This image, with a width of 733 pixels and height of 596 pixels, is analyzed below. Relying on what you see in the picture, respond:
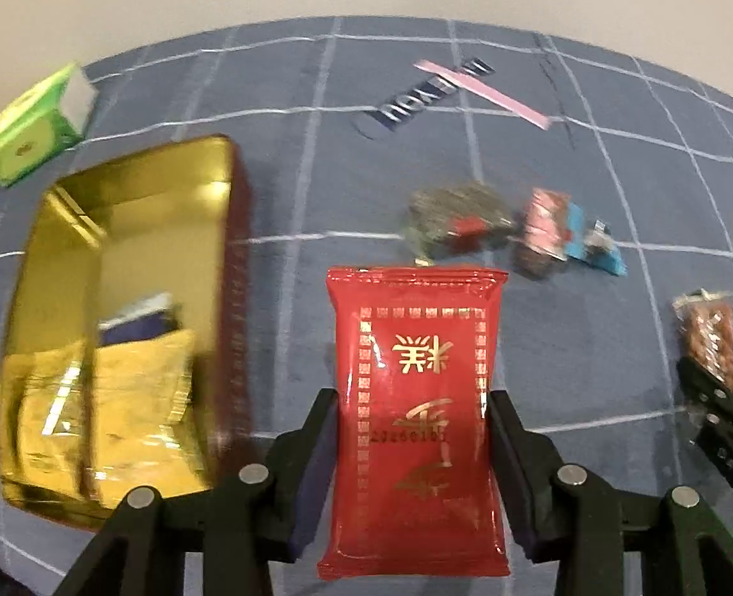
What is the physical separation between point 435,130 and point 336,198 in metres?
0.101

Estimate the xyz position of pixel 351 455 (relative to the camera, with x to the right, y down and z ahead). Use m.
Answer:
(-0.005, 0.045, 0.106)

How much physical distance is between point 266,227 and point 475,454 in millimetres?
208

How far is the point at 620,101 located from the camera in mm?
313

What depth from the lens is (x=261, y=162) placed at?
0.929 ft

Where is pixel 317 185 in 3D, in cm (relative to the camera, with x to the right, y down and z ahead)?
(-3.6, -8.0, 27.2)

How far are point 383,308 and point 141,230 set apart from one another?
23.6cm

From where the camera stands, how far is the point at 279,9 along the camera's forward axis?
1.189 feet

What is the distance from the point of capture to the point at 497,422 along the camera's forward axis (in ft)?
0.312

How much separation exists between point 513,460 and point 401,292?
0.059 metres

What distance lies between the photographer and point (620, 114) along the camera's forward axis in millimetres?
305

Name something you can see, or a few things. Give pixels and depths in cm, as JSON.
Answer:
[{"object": "red packet", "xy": [415, 415], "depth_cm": 10.7}]

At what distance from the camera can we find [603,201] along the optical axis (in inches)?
10.31

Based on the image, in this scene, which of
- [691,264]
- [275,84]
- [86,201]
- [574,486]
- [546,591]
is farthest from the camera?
[275,84]

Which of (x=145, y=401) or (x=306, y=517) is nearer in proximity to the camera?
(x=306, y=517)

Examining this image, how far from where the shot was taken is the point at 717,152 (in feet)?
0.953

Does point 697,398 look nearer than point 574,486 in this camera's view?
No

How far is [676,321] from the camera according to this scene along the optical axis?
221 mm
